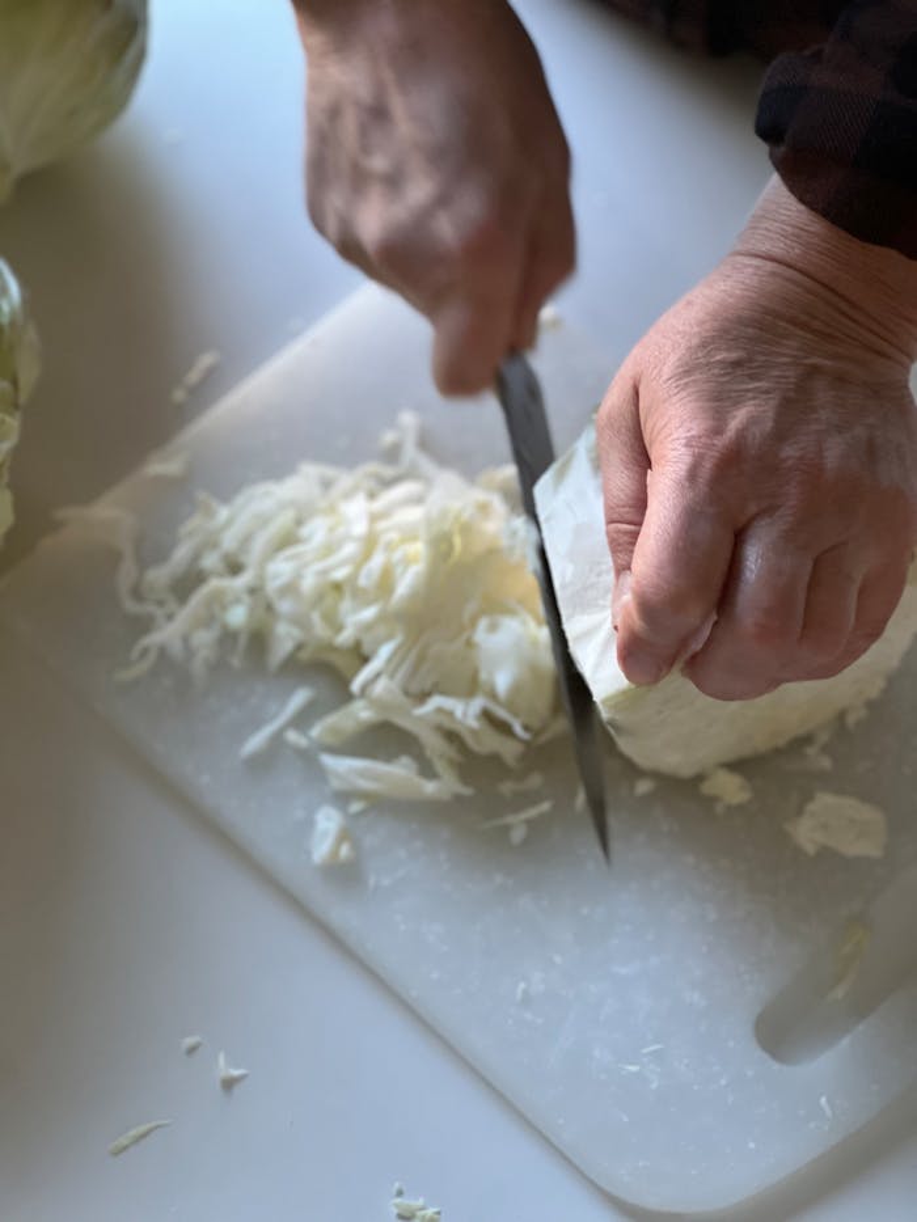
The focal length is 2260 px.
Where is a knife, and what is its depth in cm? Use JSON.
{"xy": [532, 466], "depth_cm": 72.6}
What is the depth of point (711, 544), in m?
0.606
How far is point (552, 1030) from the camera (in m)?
0.701
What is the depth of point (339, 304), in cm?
85.7
